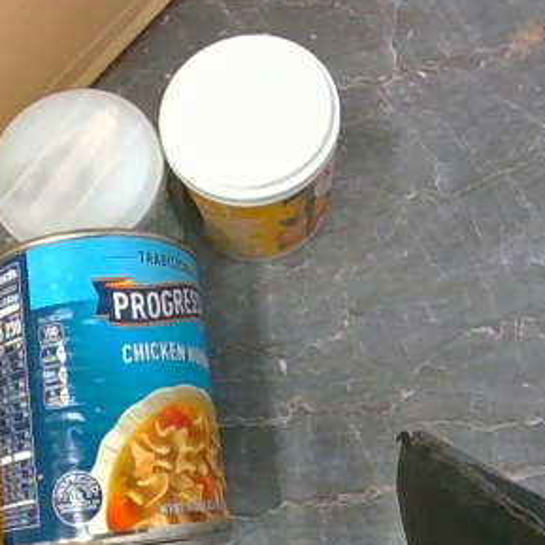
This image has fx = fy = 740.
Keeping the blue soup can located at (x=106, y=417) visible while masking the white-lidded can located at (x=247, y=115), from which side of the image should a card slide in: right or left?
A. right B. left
A.
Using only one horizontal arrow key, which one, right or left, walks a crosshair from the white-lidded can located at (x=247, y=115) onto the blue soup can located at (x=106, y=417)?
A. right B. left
B.
